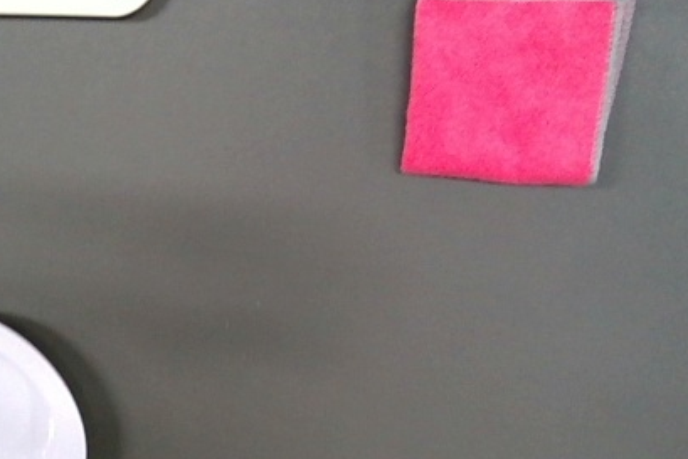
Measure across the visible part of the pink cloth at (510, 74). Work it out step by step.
Real size ≈ 12.0 cm
Endpoints: (412, 65), (615, 84)
Apparent size = √((615 − 412)² + (84 − 65)²) = 204 px
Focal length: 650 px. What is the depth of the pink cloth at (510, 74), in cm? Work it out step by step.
Depth = focal length × real size ÷ apparent size = 650 × 12.0 ÷ 204 = 38.2 cm
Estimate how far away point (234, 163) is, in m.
0.475
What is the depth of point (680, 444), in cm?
45.6
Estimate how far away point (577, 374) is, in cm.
45.9
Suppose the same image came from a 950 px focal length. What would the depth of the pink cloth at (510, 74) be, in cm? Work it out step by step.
Depth = focal length × real size ÷ apparent size = 950 × 12.0 ÷ 204 = 55.9 cm
